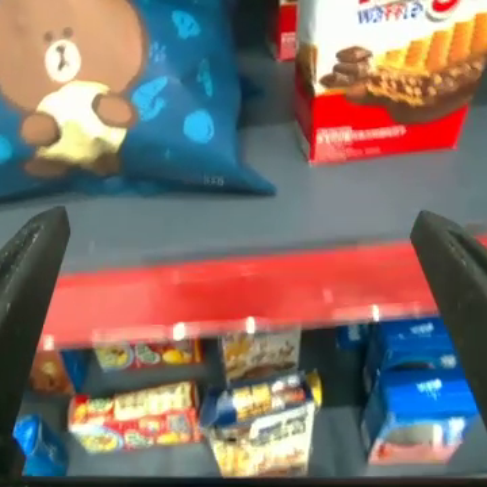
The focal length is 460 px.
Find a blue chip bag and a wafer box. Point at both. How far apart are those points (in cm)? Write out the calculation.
Blue chip bag: pixel (104, 89), depth ~ 22.5 cm
Wafer box: pixel (392, 53), depth ~ 24.7 cm
Gap in the image plane ~ 15.4 cm
Depth gap = 24.7 - 22.5 = 2.2 cm
Distance = sqrt(gap in the image plane**2 + depth gap**2) = sqrt(15.4**2 + 2.2**2) = 15.6 cm
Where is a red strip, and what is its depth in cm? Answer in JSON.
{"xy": [323, 284], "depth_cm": 24.3}
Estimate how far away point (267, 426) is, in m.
0.429
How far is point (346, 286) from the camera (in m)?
0.243
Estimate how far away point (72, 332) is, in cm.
24.8
